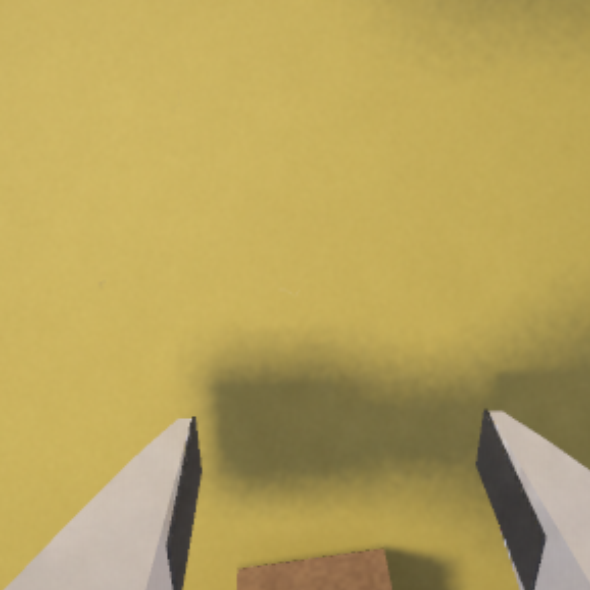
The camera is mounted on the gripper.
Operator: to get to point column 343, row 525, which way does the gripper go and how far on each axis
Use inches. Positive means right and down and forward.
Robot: (0.2, 1.7, 0.5)
